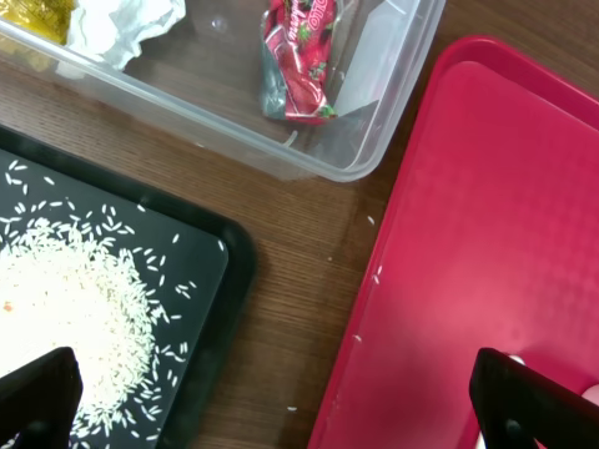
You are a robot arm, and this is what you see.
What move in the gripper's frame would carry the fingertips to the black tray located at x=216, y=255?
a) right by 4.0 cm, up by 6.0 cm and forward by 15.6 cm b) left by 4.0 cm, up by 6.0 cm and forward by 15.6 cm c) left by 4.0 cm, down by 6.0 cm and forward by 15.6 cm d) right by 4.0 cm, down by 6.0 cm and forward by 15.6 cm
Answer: c
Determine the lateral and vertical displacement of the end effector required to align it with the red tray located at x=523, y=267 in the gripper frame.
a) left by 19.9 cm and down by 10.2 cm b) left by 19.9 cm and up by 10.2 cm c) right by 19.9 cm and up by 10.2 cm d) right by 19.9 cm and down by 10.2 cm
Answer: d
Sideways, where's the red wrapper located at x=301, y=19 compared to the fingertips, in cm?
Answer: right by 1.4 cm
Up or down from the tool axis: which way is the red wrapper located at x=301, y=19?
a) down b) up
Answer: b
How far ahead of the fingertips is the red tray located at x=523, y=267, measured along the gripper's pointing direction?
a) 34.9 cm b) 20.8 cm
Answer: b
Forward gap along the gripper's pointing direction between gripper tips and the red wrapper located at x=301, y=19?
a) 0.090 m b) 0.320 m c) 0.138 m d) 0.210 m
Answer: d
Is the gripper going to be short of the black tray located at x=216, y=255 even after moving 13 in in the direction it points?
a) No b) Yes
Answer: a
